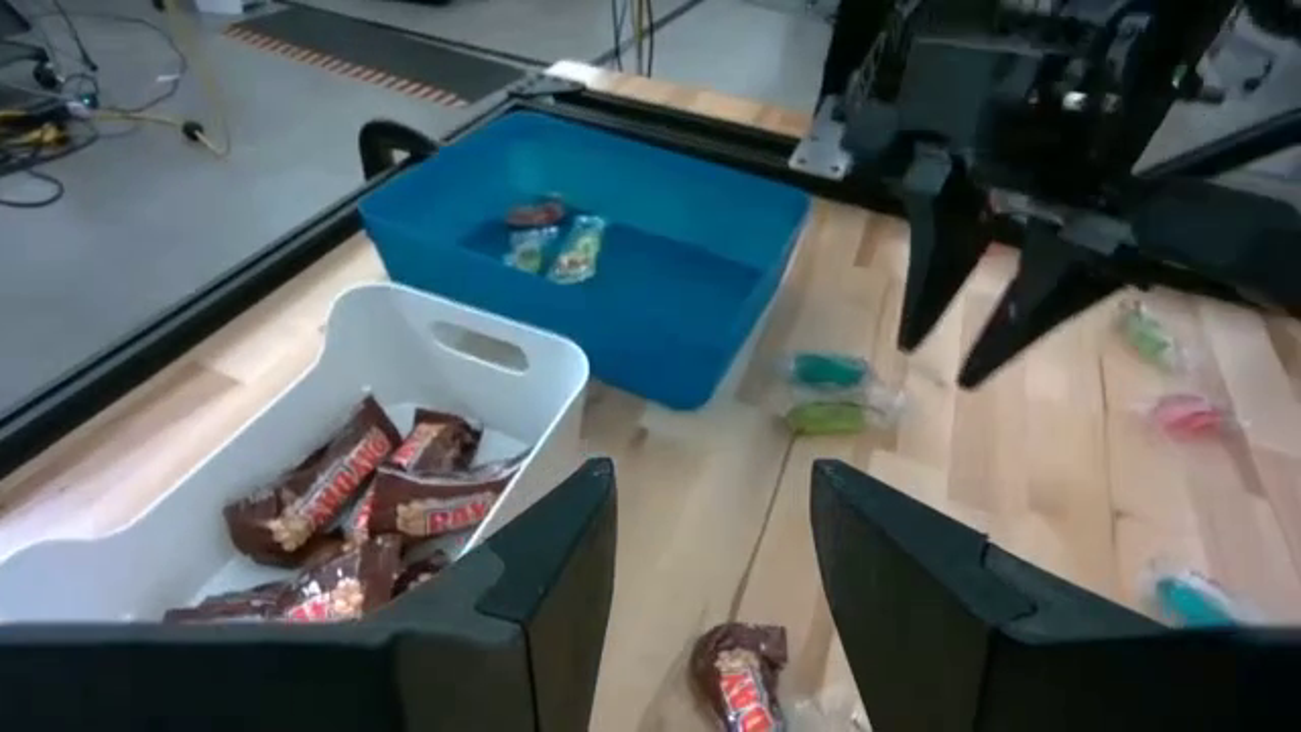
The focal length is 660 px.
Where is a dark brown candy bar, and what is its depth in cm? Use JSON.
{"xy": [440, 446], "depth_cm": 32.7}
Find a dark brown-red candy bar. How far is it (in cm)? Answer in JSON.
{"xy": [738, 653], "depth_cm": 27.4}
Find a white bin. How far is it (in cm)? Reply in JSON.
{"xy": [427, 352], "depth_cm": 34.7}
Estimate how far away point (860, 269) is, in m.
0.52
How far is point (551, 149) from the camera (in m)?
0.54
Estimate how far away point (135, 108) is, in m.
2.48
